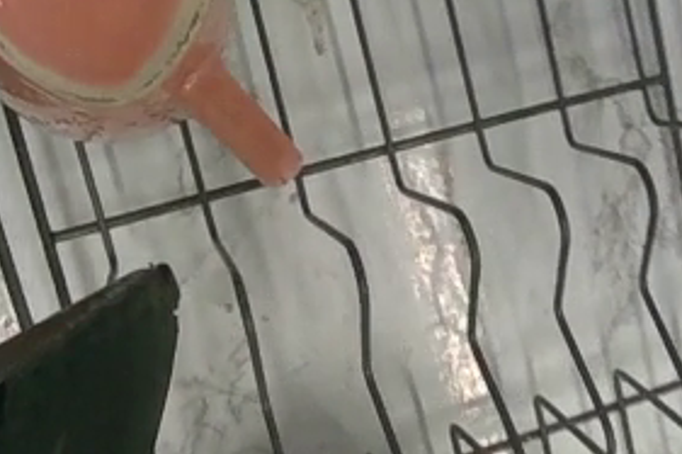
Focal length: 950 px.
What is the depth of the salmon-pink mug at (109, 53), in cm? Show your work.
Actual size: about 5.2 cm
Edge pixels: (4, 96), (231, 5)
Apparent size = sqrt((231 - 4)^2 + (96 - 5)^2) = 245 px
Distance = focal length * actual size / apparent size = 950 * 5.2 / 245 = 20.2 cm
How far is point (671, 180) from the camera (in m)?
0.359
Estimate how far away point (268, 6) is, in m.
0.311
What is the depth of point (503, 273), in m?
0.343
